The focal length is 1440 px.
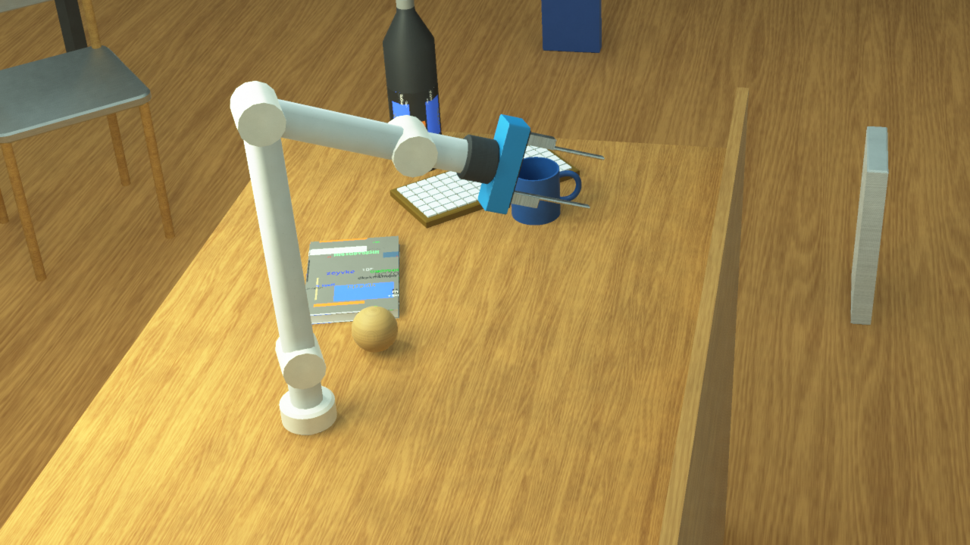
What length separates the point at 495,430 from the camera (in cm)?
191.5

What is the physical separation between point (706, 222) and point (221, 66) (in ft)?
10.36

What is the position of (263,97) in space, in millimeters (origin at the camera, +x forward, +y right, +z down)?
(1673, -258, -204)

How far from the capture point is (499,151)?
1819mm

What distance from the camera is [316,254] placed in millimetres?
2277

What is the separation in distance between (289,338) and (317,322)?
0.29 meters

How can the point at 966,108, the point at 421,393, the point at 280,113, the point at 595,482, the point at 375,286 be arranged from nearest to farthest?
the point at 280,113 < the point at 595,482 < the point at 421,393 < the point at 375,286 < the point at 966,108

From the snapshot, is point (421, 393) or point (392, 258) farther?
point (392, 258)

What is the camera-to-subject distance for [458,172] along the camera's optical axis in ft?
6.02

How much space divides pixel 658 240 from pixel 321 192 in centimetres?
59.4

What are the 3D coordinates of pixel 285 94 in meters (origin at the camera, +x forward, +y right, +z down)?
(4.904, -0.682, -0.607)

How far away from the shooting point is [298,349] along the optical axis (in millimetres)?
1863

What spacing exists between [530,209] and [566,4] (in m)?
2.78

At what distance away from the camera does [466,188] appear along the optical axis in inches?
95.66

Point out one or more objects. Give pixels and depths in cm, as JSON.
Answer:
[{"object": "book", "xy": [352, 278], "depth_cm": 221.4}, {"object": "bottle", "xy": [411, 68], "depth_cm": 240.6}]

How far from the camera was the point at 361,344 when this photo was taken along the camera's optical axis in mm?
2048

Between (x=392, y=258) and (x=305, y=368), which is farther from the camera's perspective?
(x=392, y=258)

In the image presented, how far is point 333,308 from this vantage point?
2148 mm
